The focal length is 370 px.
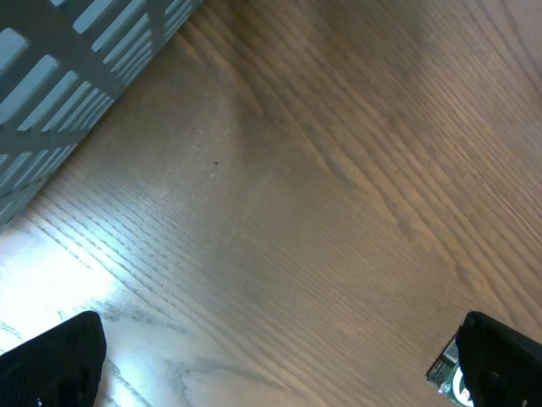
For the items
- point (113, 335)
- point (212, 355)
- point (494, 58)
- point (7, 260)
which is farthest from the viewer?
point (494, 58)

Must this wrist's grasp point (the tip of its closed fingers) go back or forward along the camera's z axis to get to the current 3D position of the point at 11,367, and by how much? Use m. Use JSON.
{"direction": "back", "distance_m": 0.027}

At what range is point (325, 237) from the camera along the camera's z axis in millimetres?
325

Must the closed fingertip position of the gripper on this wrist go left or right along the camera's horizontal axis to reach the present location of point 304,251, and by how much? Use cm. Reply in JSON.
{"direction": "right", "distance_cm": 2.8}

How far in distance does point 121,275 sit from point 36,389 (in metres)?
0.23

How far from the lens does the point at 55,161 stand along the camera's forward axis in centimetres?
24.3

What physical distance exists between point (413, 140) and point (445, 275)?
0.449 ft

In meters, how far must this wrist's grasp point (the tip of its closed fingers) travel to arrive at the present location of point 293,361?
0.26

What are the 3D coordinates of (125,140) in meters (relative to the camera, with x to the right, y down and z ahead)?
(-0.110, -0.048, 0.280)

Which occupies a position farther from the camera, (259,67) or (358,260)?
(358,260)

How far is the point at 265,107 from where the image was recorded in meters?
0.30

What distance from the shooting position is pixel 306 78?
304mm

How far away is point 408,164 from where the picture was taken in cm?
33.4

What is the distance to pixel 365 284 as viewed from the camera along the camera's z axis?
339 millimetres

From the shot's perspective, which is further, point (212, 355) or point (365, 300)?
point (365, 300)

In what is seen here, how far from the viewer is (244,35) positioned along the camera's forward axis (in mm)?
290

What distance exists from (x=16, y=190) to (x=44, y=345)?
169mm

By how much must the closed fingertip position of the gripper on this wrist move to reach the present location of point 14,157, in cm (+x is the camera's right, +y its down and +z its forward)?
(-11.6, -5.4, 7.0)

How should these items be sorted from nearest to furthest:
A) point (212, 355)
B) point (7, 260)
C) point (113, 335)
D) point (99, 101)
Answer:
1. point (99, 101)
2. point (7, 260)
3. point (113, 335)
4. point (212, 355)

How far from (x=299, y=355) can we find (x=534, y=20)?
389 mm

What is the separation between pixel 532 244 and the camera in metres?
0.38

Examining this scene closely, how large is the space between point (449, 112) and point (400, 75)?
0.06 metres

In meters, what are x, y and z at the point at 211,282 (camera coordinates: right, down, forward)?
(-0.049, 0.066, 0.308)

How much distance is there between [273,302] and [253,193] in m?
0.10

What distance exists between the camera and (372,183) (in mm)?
328

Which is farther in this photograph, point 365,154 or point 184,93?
point 365,154

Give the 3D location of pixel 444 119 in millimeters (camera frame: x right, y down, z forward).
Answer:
(161, -78, 336)
